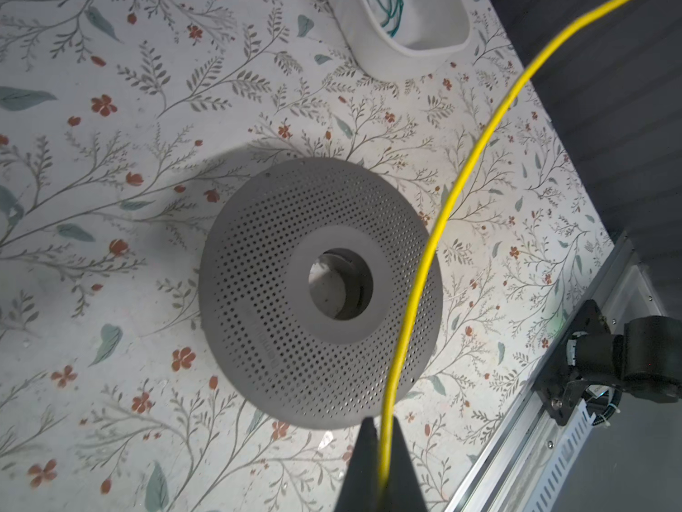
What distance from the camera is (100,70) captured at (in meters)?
0.277

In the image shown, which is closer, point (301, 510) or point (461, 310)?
point (301, 510)

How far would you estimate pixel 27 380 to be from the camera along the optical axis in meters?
0.226

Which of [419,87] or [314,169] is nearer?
[314,169]

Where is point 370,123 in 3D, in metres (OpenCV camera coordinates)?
(0.037, -0.149, 0.367)

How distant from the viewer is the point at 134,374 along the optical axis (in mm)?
244

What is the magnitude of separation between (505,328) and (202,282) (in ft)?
1.193

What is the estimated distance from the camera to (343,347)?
233 mm

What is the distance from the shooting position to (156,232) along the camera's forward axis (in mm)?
267

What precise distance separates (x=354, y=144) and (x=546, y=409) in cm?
41.1

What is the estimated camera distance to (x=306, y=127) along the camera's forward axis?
335mm

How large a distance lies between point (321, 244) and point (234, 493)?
19.4cm

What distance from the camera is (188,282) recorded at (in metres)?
0.268

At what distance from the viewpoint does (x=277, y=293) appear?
0.735 feet

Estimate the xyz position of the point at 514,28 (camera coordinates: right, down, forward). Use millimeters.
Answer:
(338, -411, 555)

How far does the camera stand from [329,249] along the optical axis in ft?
0.814

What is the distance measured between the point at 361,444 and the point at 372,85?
0.388 meters

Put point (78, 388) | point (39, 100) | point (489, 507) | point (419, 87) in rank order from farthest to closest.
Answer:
1. point (419, 87)
2. point (489, 507)
3. point (39, 100)
4. point (78, 388)

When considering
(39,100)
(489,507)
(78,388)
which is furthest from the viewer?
(489,507)

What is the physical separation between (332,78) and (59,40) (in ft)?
0.755

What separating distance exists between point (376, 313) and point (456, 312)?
0.527 feet

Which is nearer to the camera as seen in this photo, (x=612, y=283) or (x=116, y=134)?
(x=116, y=134)

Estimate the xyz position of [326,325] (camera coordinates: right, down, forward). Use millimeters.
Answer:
(-9, 49, 232)
